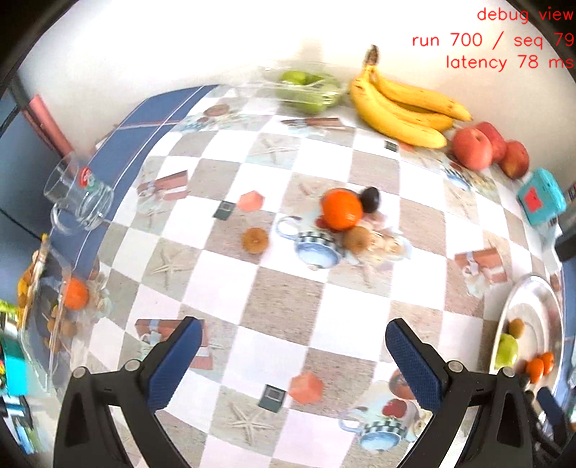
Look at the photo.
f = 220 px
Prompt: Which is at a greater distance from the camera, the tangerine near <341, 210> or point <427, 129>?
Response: point <427, 129>

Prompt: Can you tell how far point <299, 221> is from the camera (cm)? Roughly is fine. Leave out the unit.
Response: 23

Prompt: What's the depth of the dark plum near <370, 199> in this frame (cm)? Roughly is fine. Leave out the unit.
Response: 22

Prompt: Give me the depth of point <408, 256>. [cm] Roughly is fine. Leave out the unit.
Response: 21

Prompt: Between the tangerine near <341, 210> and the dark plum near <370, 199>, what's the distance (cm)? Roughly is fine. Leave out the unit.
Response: 4

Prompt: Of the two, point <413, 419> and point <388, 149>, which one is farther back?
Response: point <388, 149>

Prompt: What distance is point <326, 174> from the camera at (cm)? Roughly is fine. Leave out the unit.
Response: 25

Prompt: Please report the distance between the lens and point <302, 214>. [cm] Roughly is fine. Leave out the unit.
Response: 24

